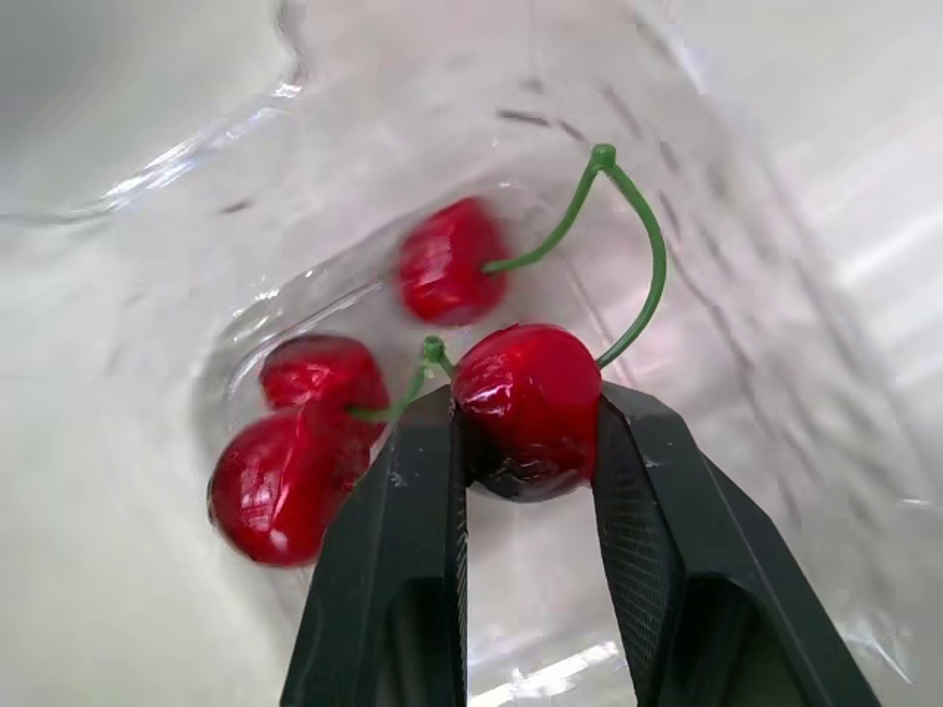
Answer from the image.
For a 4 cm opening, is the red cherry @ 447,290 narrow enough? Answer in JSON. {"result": true}
